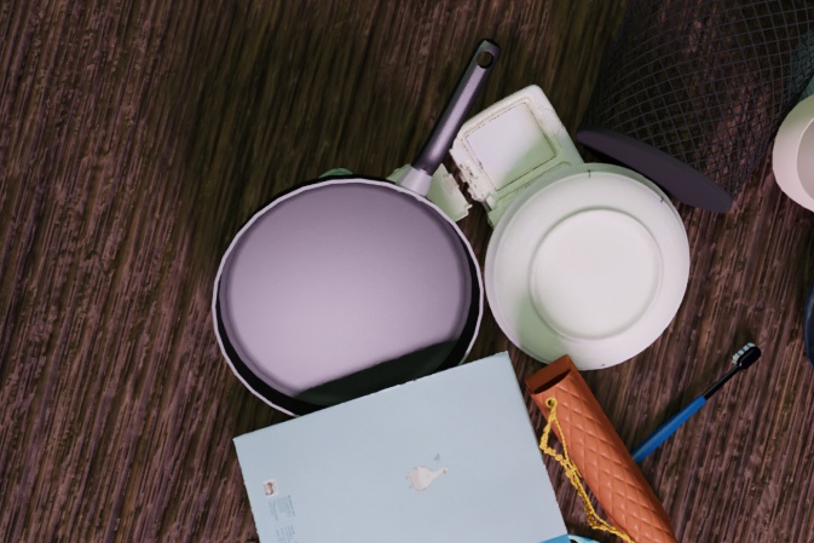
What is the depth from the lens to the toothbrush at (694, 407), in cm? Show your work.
Edges: (633, 458), (757, 346)
Physical size across the line of sight ≈ 15.0 cm
Size in pixels = √((757 - 633)² + (458 - 346)²) = 167 px
Focal length ≈ 1110 px
Depth = focal length · physical size / size in pixels = 1110 · 15.0 / 167 = 99.7 cm
